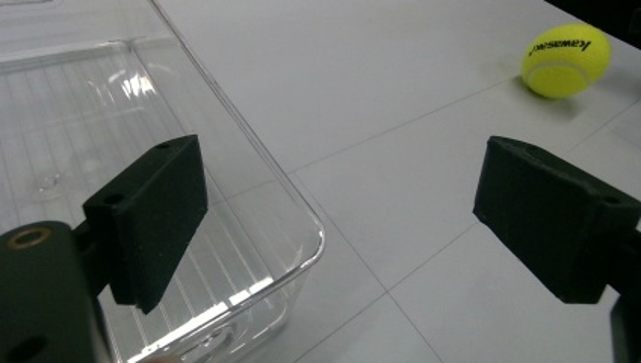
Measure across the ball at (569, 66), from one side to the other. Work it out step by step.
True size ≈ 6.2 cm
Edges: (545, 32), (585, 88)
Apparent size = √((585 − 545)² + (88 − 32)²) = 69 px
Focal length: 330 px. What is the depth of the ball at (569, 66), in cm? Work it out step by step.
Distance = focal length × true size / apparent size = 330 × 6.2 / 69 = 29.7 cm
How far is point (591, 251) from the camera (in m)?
0.066
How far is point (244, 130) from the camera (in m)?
0.220
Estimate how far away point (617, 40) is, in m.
0.474
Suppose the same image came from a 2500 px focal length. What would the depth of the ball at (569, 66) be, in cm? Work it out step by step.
Distance = focal length × true size / apparent size = 2500 × 6.2 / 69 = 224.6 cm
